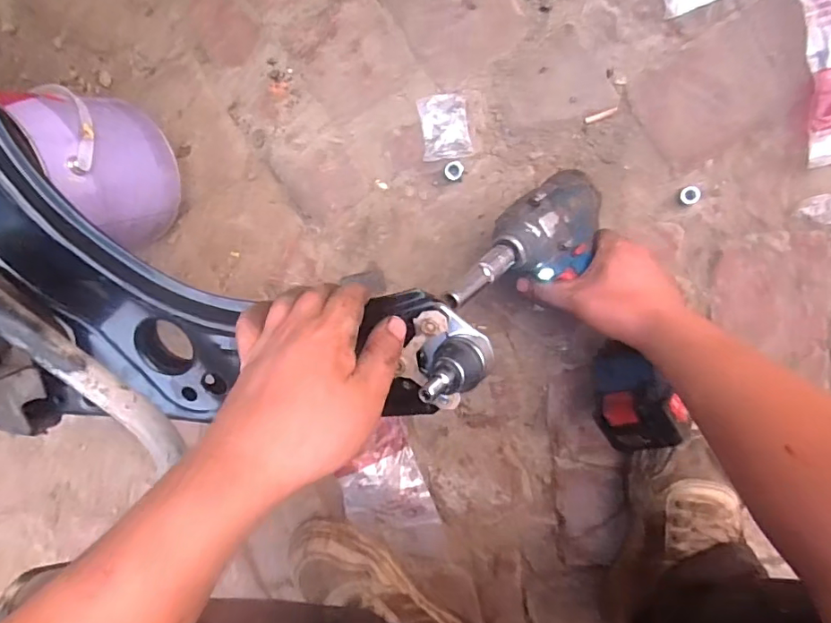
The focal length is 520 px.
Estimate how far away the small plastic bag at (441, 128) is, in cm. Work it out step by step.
Endpoints: (440, 94), (449, 160)
True span ≈ 6.8 cm
Span in pixels = √((449 − 440)² + (160 − 94)²) = 67 px
Distance from the camera = focal length × true span ÷ span in pixels = 520 × 6.8 ÷ 67 = 52.8 cm
